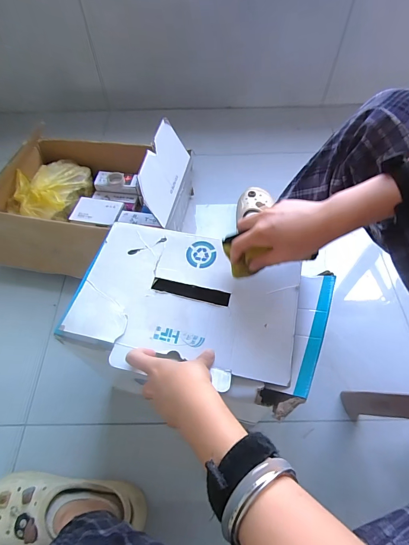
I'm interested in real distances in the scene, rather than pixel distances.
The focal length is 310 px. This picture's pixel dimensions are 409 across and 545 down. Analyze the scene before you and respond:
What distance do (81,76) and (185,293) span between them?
106.9 centimetres

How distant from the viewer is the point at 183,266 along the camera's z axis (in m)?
0.451

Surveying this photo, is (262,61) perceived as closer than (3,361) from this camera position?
No

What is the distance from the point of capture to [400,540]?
221 millimetres

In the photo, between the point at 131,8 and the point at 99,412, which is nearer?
the point at 99,412

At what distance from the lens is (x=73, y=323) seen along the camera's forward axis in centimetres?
39.5

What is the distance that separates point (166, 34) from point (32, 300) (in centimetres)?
93.8

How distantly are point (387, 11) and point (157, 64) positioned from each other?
0.761m

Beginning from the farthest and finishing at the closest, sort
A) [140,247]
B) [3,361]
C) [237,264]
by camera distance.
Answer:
[3,361] > [140,247] > [237,264]

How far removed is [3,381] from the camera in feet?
2.198

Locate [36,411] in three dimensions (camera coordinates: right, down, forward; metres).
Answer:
(-0.339, 0.280, 0.625)

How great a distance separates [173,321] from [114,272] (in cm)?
11.2

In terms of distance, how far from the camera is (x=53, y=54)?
3.417ft

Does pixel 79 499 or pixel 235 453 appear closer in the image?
pixel 235 453

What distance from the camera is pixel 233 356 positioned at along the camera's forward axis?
1.290ft

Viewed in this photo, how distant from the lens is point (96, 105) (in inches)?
46.36

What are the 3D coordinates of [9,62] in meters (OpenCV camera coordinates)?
(-0.653, -0.704, 1.041)

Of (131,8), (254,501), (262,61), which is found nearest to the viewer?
(254,501)

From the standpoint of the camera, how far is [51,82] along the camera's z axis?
1.109 metres

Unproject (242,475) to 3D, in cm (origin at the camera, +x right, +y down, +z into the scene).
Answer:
(2.5, 13.5, 20.6)

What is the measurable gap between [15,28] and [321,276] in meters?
1.197

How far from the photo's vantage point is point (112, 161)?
0.890 metres

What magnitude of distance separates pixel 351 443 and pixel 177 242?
1.616 ft
